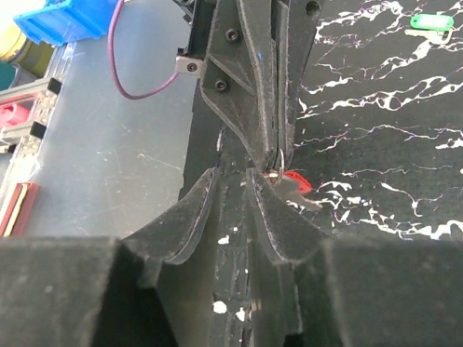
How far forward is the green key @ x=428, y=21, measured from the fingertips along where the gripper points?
Projected onto the approach axis, the distance from the fingertips to the green key @ x=428, y=21 comes to 0.309 meters.
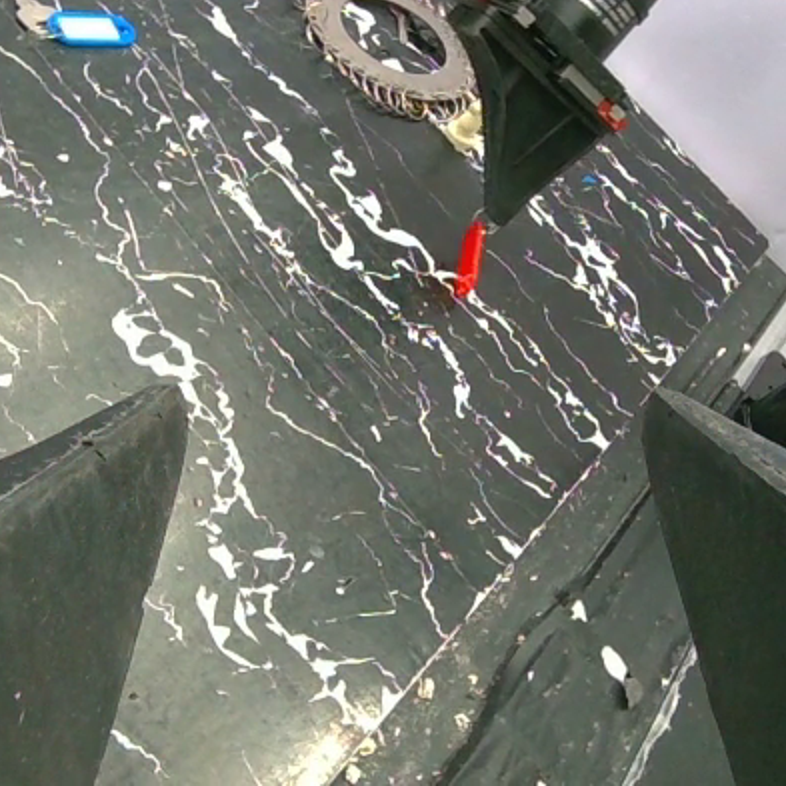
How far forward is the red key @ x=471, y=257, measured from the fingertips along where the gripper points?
Projected onto the approach axis, the distance from the fingertips to the red key @ x=471, y=257 comes to 0.251 meters.
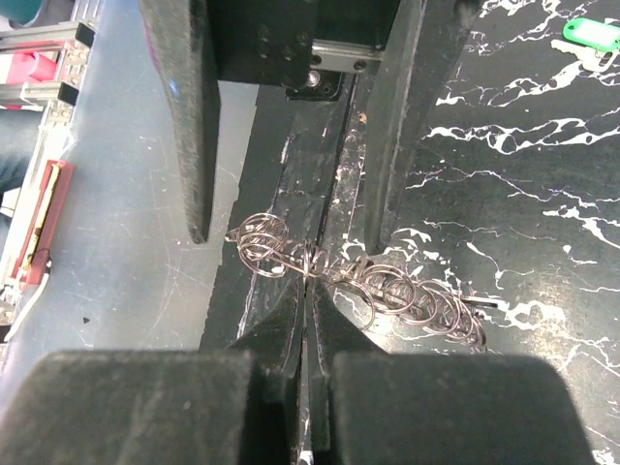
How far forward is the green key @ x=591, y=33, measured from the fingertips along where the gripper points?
Projected onto the approach axis, the distance from the fingertips to the green key @ x=591, y=33 comes to 0.273 meters.
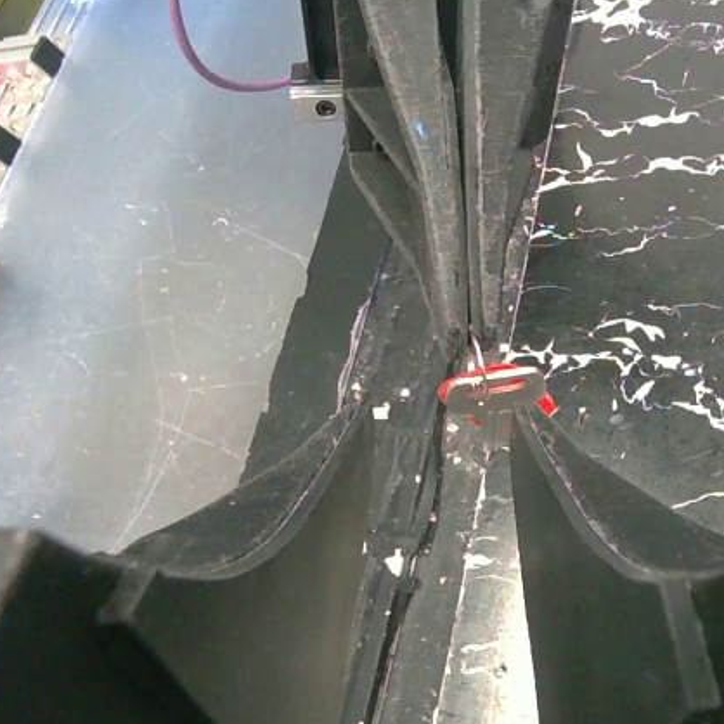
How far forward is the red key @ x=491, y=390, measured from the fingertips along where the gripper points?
Projected onto the approach axis, the distance from the fingertips to the red key @ x=491, y=390 comes to 0.010 meters.
